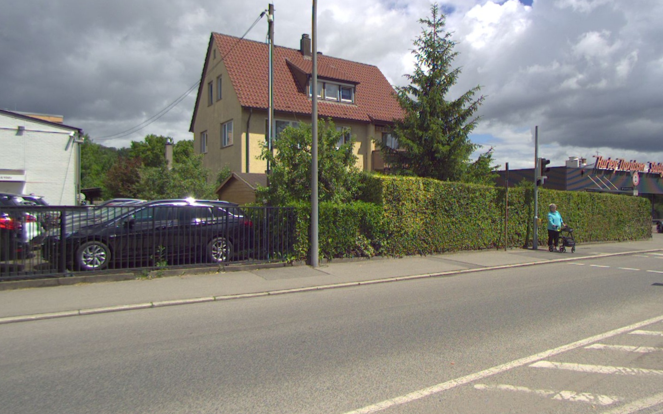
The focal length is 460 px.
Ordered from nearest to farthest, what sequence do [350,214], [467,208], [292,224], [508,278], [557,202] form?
[508,278], [292,224], [350,214], [467,208], [557,202]

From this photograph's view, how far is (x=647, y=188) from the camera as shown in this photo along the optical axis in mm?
39090

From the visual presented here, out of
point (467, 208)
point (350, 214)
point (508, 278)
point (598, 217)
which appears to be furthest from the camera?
point (598, 217)

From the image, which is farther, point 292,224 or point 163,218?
point 292,224

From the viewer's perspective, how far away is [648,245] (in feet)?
56.6

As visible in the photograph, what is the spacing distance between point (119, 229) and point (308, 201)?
421 cm

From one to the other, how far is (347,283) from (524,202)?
32.5 ft

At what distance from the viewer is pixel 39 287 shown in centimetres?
807

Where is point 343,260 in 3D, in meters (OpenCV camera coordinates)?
(0.32, 1.31, 11.81)

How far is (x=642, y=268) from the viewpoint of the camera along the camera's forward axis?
11069 mm

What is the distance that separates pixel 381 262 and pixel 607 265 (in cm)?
583

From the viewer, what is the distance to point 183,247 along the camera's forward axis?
10484 mm

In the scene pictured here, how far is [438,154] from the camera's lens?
17.9 metres

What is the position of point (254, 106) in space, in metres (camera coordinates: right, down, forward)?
(-3.99, -5.05, 24.06)

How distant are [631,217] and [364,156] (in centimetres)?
1433

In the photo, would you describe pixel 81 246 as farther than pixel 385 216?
No

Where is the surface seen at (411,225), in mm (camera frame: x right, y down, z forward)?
(2296, 516, 13189)

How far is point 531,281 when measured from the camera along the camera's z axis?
9120 mm

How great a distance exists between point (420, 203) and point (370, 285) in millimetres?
4726

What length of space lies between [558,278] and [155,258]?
9163 millimetres

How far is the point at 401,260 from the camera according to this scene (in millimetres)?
12129

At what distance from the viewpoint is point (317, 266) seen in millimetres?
10829

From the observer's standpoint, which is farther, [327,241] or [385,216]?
[385,216]
